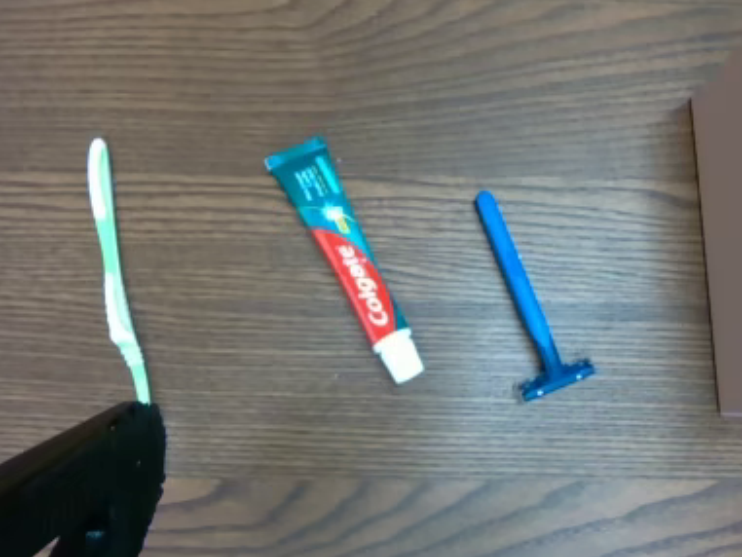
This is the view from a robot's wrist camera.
Input: A list of the two items meant to run from right to left was accidentally written left to right. Which item heads that mistaken list, the blue razor @ (561, 372) or the green toothbrush @ (98, 154)?
Output: The green toothbrush.
Input: Suppose a pointer is wrongly resting on the green toothbrush @ (98, 154) instead of the blue razor @ (561, 372). To fix it, should it slide left or right in the picture?
Output: Right.
Input: Working up from the photo's lower edge, would the toothpaste tube @ (300, 166) be met later than the blue razor @ (561, 372)?
Output: Yes.
